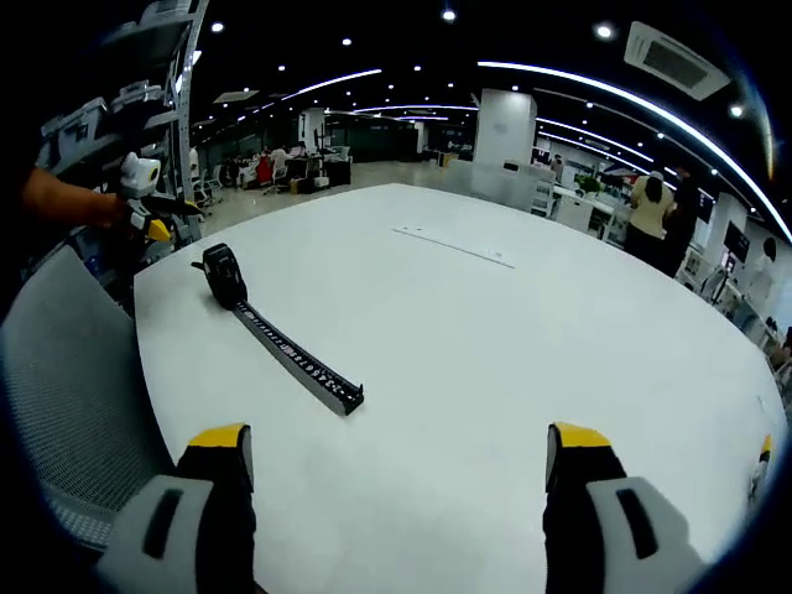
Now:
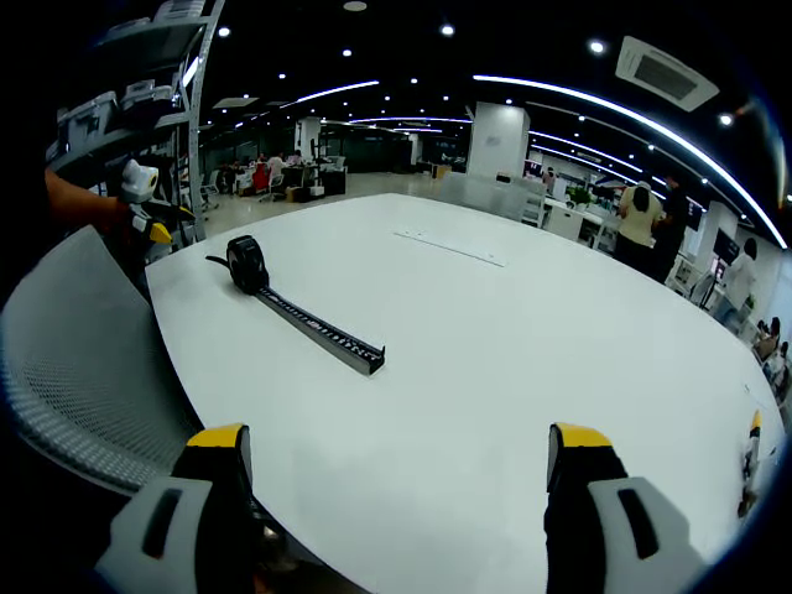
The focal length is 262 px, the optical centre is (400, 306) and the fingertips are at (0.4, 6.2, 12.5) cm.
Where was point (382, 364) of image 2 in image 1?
[360, 403]
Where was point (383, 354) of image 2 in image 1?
[361, 392]
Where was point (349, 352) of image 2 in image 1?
[323, 387]
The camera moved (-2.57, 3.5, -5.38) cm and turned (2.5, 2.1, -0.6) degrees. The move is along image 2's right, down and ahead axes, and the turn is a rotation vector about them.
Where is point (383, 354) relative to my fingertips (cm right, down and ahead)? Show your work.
Match in image 1: (361, 392)
Lens distortion: small
With the camera's turn undone = (361, 392) rotated by (-2.5, -2.1, 0.6) degrees = (349, 405)
Parallax in y = 405 − 354 = 51 px
Pixels from centre = 405 − 306 = 99 px
Depth = (focal length × move down − pixels from centre × move ahead) ÷ parallax = (262 × 3.5 − 99 × (-5.38)) ÷ 51 = (917 − (-532.62)) ÷ 51 = 1449.62 ÷ 51 = 28.4 cm
Right of the camera = (x − centre x) × depth ÷ focal length = (383 − 400) × 28.4 ÷ 262 = -1.8 cm
Down from the camera = (y − centre y) × depth ÷ focal length = (354 − 306) × 28.4 ÷ 262 = 5.2 cm
Offset = (right, down, depth) − fingertips = (-1.8, 5.2, 28.4) − (0.4, 6.2, 12.5) = (-2.2, -1.0, 15.9) cm
Between the fingers? no
